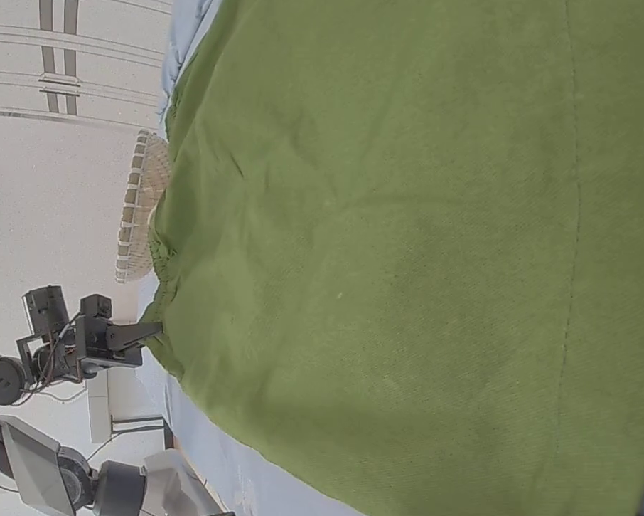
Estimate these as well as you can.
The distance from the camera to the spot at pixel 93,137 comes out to 240 centimetres.
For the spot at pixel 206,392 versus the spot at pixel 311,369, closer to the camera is the spot at pixel 311,369.
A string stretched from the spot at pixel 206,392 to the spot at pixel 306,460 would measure 14 centimetres.
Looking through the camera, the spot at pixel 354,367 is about 12 centimetres away.
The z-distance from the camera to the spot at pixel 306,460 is 13 centimetres.
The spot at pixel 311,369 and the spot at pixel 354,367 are 3 centimetres apart.
